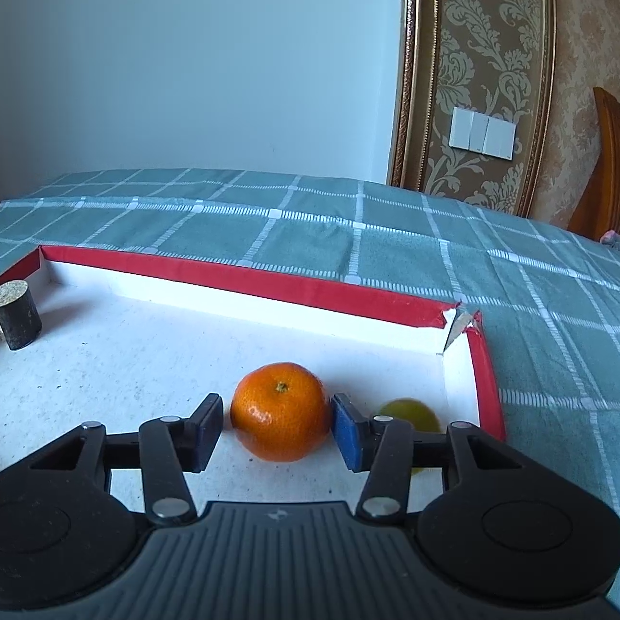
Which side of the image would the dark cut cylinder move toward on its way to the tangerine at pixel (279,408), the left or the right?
Right.

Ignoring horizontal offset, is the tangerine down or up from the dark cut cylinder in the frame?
Down.

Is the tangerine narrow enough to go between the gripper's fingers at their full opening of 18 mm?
No.

